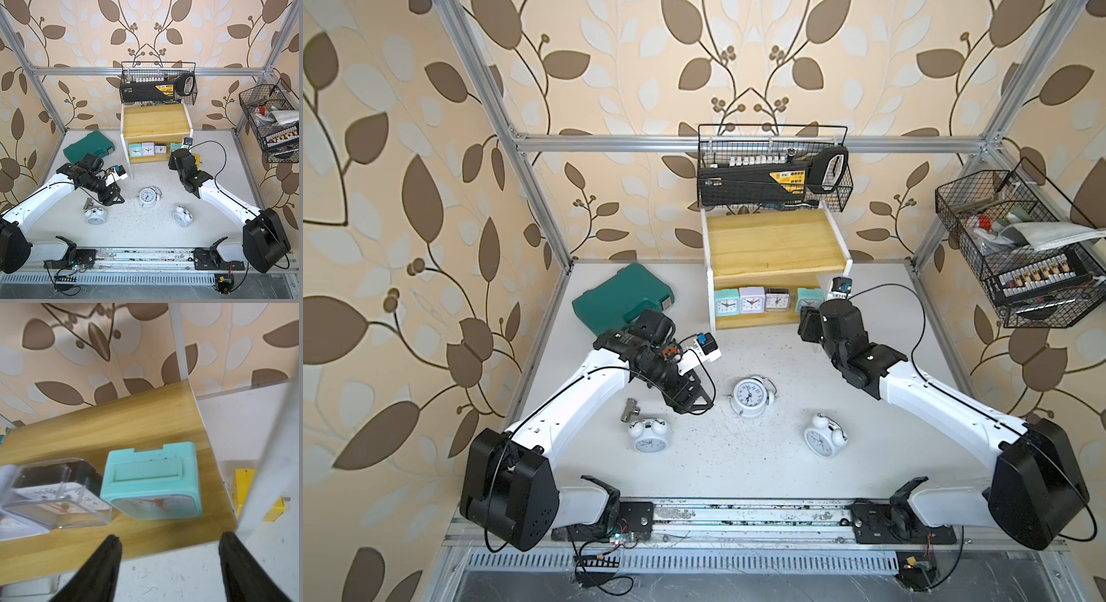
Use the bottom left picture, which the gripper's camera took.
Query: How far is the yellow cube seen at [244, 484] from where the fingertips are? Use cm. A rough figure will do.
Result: 19 centimetres.
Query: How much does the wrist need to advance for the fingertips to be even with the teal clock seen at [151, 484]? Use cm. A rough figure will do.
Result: 2 centimetres.
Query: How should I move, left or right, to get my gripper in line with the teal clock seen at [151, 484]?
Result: Left.
